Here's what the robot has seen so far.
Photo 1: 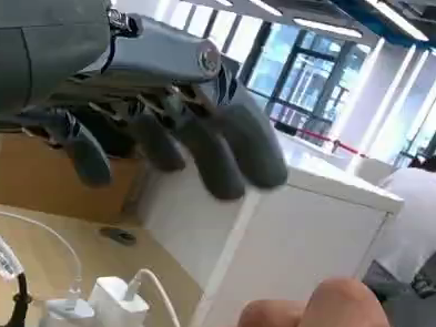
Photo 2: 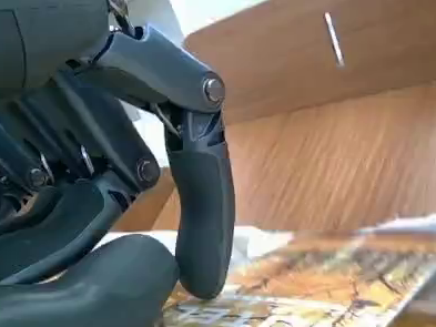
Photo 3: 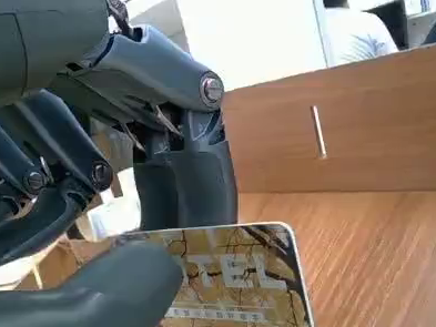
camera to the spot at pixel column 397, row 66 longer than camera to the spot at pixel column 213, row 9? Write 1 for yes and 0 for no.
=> 0
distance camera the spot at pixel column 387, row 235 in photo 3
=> That's 207 millimetres.
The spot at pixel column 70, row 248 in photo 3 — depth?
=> About 257 millimetres from the camera.
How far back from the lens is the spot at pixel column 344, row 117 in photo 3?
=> Roughly 232 millimetres from the viewpoint.
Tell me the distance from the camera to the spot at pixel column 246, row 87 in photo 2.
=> Maybe 289 millimetres.
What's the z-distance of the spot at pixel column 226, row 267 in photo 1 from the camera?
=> The spot at pixel column 226, row 267 in photo 1 sits about 419 millimetres away.
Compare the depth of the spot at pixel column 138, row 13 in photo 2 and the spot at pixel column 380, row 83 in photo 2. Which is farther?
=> It would be the spot at pixel column 138, row 13 in photo 2.
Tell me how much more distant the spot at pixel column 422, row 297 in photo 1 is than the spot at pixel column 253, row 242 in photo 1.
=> The spot at pixel column 422, row 297 in photo 1 is farther by 1897 millimetres.
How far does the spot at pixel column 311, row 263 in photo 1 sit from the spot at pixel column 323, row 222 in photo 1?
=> Around 44 millimetres, point to point.
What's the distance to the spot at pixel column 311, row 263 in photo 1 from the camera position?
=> 470 millimetres from the camera.
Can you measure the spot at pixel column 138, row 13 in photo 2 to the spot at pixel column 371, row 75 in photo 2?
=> Best guess: 510 millimetres.
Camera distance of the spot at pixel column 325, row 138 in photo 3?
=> Maybe 243 millimetres.
